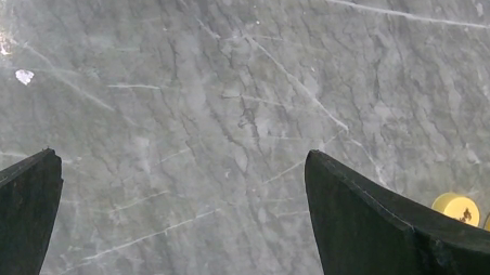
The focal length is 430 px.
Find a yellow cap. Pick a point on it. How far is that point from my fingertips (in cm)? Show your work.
Where the fingertips would meet: at (181, 162), depth ≈ 14.9 cm
Yellow cap: at (454, 206), depth ≈ 28.7 cm
Ahead = object depth − fingertip depth = 28.7 − 14.9 = 13.8 cm
Right of the fingertips ≈ 18.1 cm
Down from the fingertips ≈ 4.8 cm
Total distance = √(ahead² + right² + down²) = √(13.8² + 18.1² + 4.8²) = 23.3 cm
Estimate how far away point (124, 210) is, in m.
0.262
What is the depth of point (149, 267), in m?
0.264
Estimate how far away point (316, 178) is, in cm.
13.5
